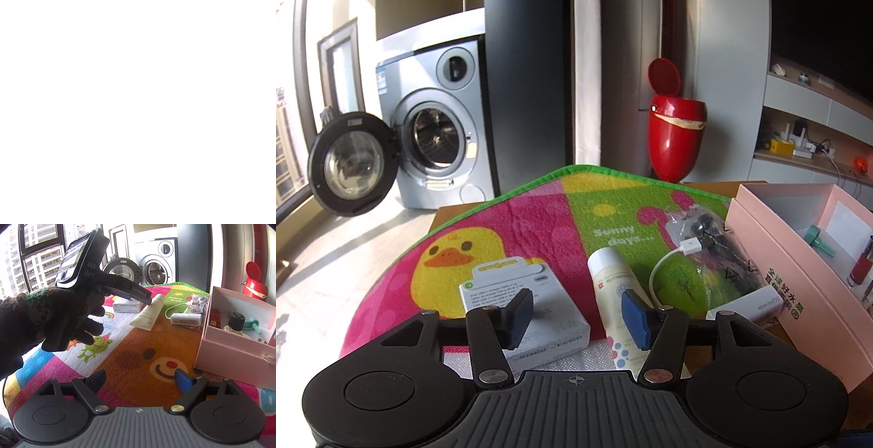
1. How far is the dark-capped bottle at pixel column 235, row 324 away from the white box at pixel column 126, row 306 (millimetres)? Just the number.
237
2. Q: distance between point column 126, row 249 and point column 153, row 368 (millimetres)? Just the number.
1912
3. Point column 128, row 274: more than 3000 mm from the lens or not? (Y/N)
N
4. How much farther off is point column 126, row 249 than the dark-capped bottle at pixel column 235, row 324 (millimetres)? Just the number.
1390
5. point column 216, row 279 further than 600 mm from cam
(Y/N)
Y
